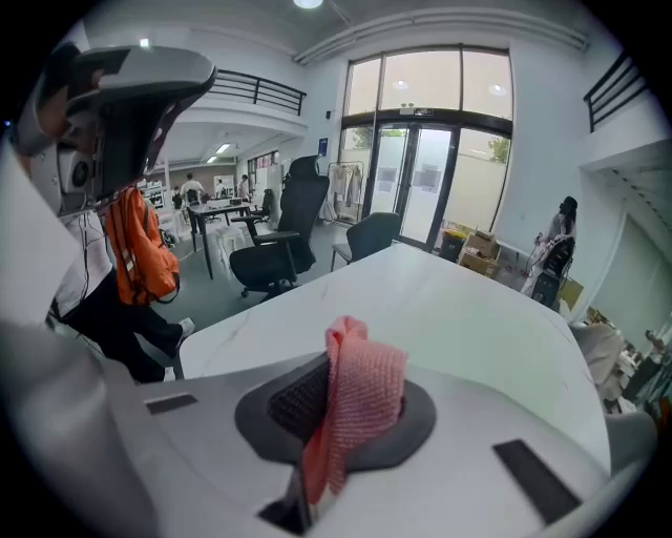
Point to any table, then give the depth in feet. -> (420, 299), 1 ft
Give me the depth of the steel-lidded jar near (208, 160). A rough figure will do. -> No steel-lidded jar in view, so I can't say.
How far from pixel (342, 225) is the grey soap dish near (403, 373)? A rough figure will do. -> I can't spot any grey soap dish.
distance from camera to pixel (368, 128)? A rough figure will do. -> It's roughly 9 ft from the lens.
